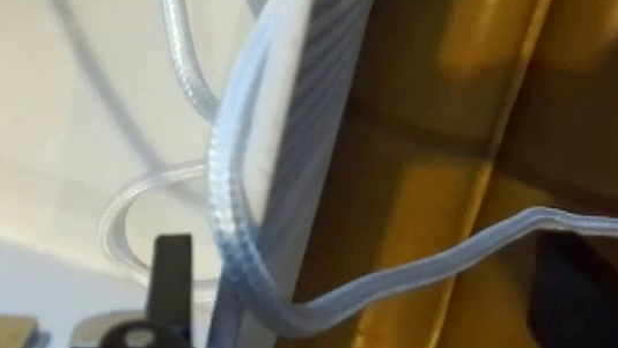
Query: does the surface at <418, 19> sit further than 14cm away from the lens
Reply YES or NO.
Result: YES
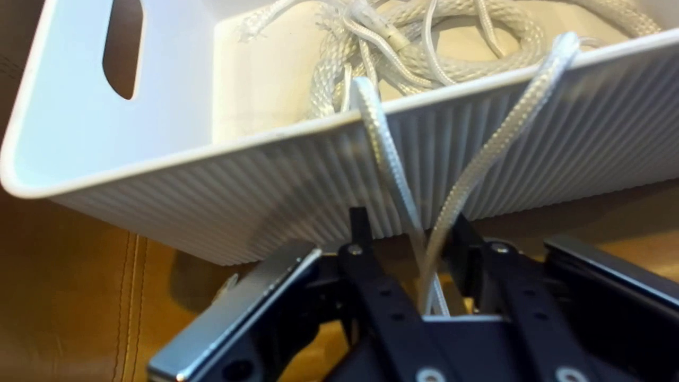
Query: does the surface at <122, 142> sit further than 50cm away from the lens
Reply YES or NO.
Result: NO
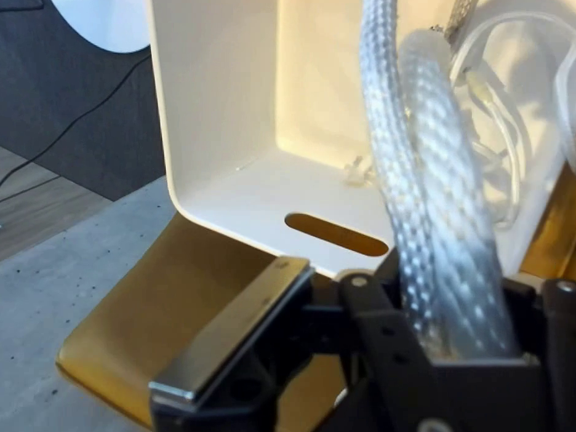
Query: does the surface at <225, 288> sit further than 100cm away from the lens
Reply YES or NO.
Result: NO
